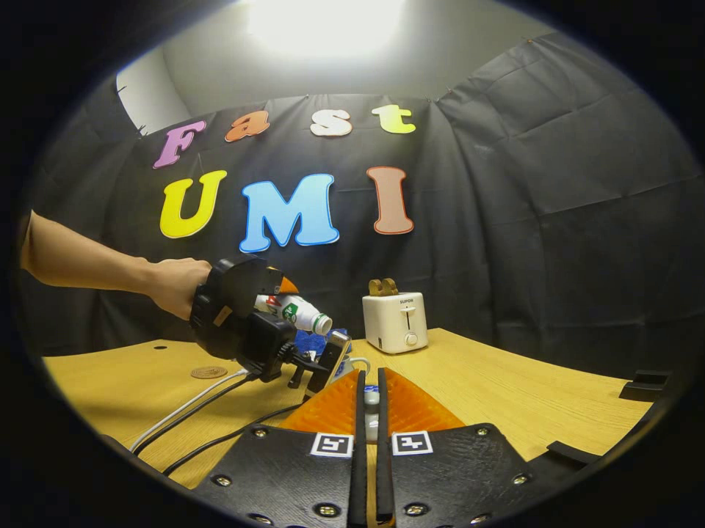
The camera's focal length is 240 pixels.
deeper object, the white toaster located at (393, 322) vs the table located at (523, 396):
white toaster
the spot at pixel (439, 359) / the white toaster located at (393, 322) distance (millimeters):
150
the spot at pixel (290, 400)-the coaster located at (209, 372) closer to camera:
spot at pixel (290, 400)
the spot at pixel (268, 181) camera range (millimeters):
827
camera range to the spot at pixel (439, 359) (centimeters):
44
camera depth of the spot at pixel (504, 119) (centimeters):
57
